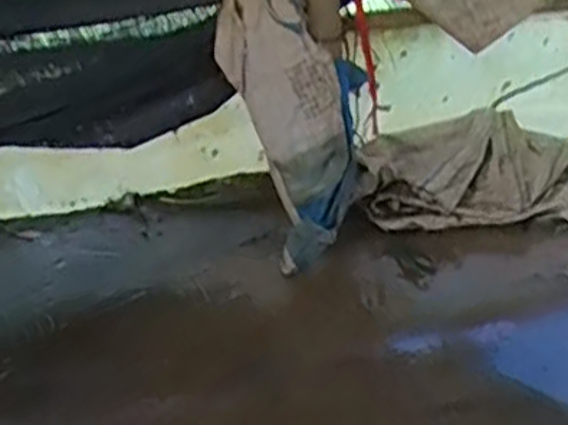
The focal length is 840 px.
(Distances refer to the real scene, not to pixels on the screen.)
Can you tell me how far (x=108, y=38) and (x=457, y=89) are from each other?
563 millimetres

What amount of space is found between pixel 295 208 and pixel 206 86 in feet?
0.77

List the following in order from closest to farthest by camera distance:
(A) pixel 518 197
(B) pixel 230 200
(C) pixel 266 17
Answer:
1. (C) pixel 266 17
2. (A) pixel 518 197
3. (B) pixel 230 200

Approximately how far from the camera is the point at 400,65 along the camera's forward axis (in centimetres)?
132.3

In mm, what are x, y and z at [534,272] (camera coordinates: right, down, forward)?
(373, 89, 1242)

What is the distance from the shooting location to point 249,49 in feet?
3.94

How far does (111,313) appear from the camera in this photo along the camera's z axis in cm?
130.3

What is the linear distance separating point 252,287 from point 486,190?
0.41 meters

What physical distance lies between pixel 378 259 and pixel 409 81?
0.29 meters

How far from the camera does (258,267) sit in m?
1.30

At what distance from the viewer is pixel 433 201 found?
134.4cm

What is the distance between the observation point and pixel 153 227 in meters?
1.45

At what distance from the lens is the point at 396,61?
1316 mm

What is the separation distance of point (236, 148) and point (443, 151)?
0.35 metres

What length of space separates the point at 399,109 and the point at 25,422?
2.692ft

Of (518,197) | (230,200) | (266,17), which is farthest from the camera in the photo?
(230,200)

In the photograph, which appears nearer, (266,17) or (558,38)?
(266,17)

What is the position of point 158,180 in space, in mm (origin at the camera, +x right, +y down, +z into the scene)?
(-216, -56, 1456)

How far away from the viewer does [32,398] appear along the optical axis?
1413 mm

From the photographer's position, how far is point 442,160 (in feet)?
4.47

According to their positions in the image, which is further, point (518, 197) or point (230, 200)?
point (230, 200)

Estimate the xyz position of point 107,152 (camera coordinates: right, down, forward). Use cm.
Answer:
(-29.3, -9.9, 139.6)

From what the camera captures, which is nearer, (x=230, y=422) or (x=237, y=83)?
(x=237, y=83)
